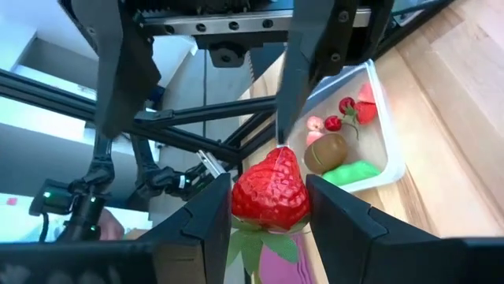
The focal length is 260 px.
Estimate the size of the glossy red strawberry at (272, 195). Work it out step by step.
Real size ≈ 2.8 cm
Opposite edges: (242, 219), (300, 174)
Size in the image = sqrt((300 - 242)^2 + (219 - 174)^2) = 73 px
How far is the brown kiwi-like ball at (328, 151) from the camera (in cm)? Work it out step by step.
Real size ≈ 6.5 cm
Opposite edges: (305, 163), (346, 143)
Size in the image = sqrt((346 - 305)^2 + (163 - 143)^2) = 46 px
Distance = focal length * real size / size in the image = 260 * 6.5 / 46 = 36.7 cm
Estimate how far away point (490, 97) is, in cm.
25.5
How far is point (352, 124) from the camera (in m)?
0.379
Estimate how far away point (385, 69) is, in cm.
36.0
